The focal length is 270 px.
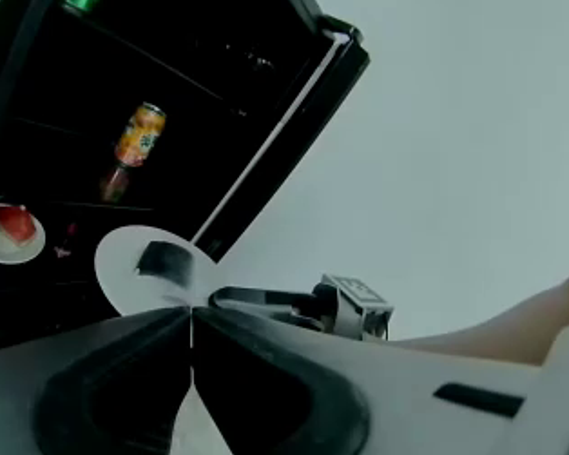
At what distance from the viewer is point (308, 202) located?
740 millimetres

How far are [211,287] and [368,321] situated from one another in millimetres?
160

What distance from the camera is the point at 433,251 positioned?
2.334 ft

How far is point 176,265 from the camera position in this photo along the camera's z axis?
255 millimetres

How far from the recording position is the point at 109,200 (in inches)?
16.82

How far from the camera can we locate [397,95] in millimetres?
643

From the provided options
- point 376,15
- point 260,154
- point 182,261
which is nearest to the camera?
point 182,261

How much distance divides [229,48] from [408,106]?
19.43 inches

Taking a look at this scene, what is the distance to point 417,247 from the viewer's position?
0.717m

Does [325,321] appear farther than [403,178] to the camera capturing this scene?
No

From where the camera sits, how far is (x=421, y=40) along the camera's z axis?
601mm

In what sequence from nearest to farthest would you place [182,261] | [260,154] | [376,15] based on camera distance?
[182,261] < [260,154] < [376,15]

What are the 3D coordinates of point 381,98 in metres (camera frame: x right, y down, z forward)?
(0.254, -0.302, 0.652)

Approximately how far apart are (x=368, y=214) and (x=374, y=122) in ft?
0.743

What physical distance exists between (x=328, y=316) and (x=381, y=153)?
0.525 meters

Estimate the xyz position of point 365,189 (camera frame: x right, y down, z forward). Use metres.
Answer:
(0.203, -0.090, 0.709)

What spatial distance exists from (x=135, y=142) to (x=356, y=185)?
534 millimetres

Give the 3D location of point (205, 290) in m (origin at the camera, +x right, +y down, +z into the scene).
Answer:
(-0.075, 0.065, 0.268)

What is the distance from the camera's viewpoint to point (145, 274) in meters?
0.223

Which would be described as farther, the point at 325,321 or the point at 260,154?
the point at 260,154

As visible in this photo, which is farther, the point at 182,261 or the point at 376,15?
the point at 376,15

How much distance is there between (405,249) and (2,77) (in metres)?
0.809

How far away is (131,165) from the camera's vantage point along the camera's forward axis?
1.339ft
